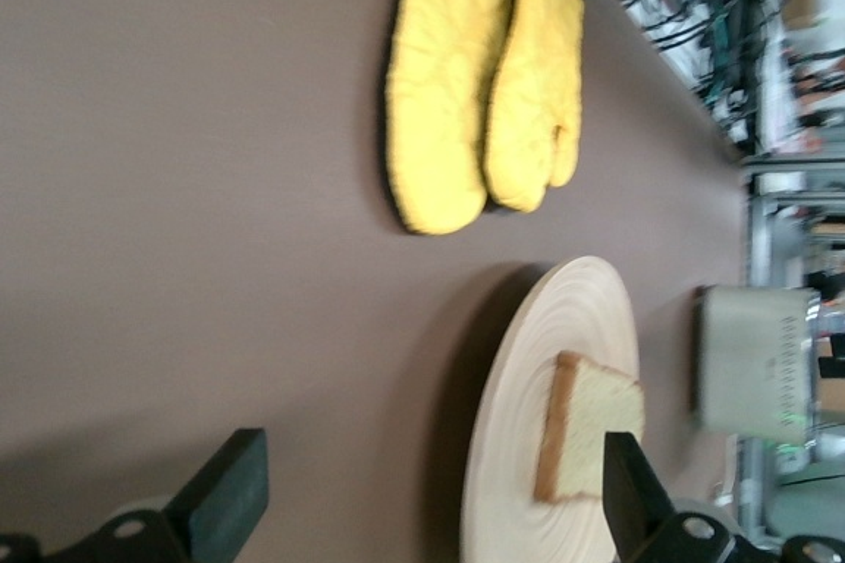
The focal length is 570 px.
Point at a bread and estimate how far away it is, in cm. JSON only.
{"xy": [594, 400], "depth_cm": 46.0}
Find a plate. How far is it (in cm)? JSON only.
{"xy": [578, 310], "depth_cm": 46.7}
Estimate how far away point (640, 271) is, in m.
0.703
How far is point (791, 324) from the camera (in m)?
0.865
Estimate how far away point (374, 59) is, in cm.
30.1
